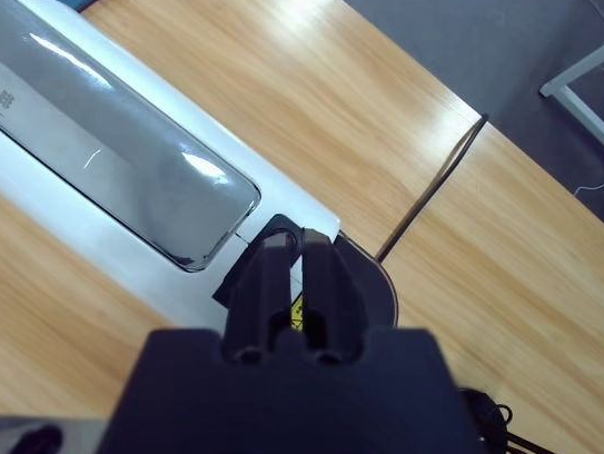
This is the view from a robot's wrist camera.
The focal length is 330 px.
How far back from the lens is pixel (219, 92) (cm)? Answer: 39.5
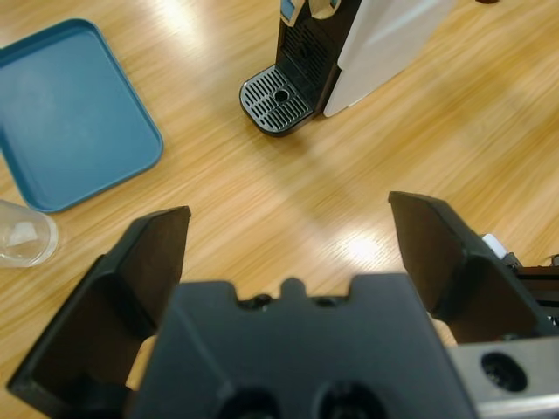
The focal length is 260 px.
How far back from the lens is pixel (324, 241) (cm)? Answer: 34.4
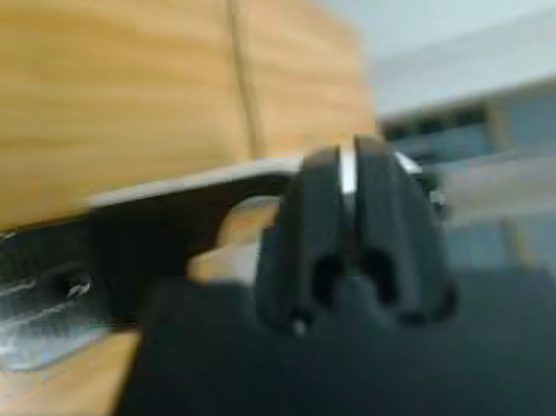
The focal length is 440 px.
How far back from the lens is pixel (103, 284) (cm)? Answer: 32.0
